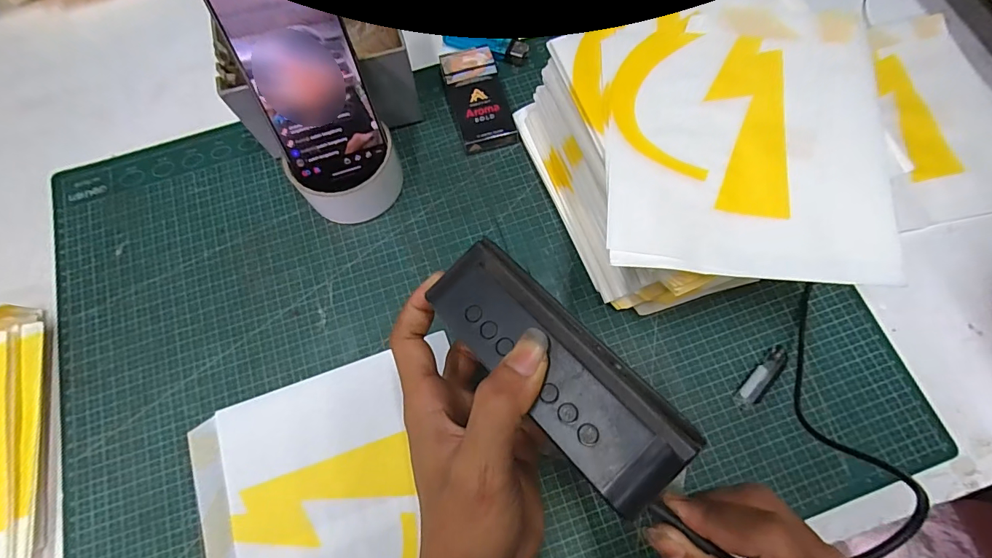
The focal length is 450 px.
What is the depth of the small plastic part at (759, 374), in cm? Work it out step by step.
Edge pixels: (784, 346), (739, 406)
Actual size ≈ 5.4 cm
Size in pixels = sqrt((784 - 739)^2 + (406 - 346)^2) = 75 px
Depth = focal length * actual size / size in pixels = 450 * 5.4 / 75 = 32.4 cm
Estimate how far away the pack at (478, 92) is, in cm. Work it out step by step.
Edge pixels: (443, 43), (477, 153)
Actual size ≈ 10.3 cm
Size in pixels = sqrt((477 - 443)^2 + (153 - 43)^2) = 115 px
Depth = focal length * actual size / size in pixels = 450 * 10.3 / 115 = 40.3 cm
